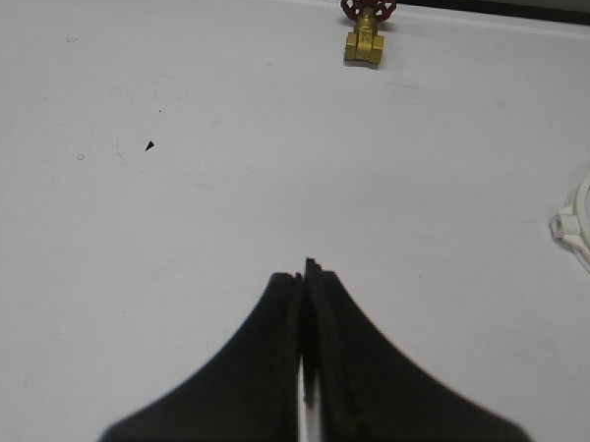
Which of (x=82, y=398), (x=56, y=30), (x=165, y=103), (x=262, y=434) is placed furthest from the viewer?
(x=56, y=30)

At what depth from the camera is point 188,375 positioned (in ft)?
0.963

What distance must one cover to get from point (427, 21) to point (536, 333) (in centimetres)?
31.5

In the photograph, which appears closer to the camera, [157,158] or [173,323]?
[173,323]

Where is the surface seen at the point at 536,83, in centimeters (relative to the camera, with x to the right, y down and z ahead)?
(21.9, -12.5, 43.2)

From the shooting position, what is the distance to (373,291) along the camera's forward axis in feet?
1.061

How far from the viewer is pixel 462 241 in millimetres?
346

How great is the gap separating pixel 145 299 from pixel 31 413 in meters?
0.084

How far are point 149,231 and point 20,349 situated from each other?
10.2cm

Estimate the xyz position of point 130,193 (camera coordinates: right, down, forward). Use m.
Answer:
(-0.120, -0.020, 0.353)

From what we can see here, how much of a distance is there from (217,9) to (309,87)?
0.136 meters

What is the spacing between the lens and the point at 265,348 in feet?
0.282

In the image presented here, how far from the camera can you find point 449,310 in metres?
0.318

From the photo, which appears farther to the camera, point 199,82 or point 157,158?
point 199,82

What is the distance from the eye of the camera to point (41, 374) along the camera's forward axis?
0.943ft

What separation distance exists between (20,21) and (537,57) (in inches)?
19.09

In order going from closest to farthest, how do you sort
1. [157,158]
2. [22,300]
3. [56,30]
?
[22,300]
[157,158]
[56,30]

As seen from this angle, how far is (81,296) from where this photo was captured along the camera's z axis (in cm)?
31.3

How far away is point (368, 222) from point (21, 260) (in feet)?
0.771

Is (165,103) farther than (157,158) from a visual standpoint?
Yes

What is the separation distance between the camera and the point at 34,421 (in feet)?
0.902

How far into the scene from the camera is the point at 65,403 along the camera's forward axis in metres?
0.281

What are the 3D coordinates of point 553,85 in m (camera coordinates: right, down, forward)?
(0.234, -0.123, 0.432)
